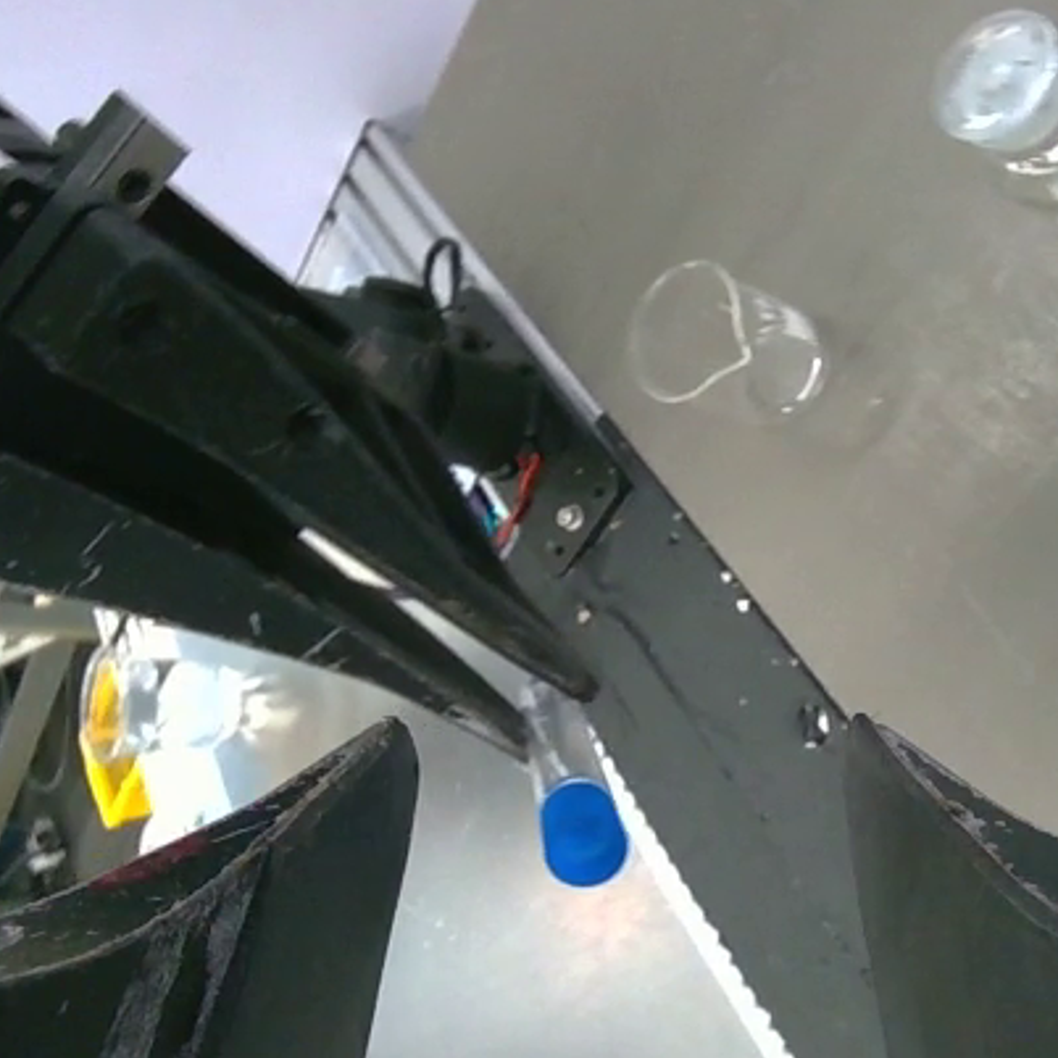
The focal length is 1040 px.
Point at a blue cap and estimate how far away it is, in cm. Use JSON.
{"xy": [582, 830], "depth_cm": 15.8}
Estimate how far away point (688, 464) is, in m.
0.505
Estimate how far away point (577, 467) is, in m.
0.552
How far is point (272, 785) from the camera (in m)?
0.772
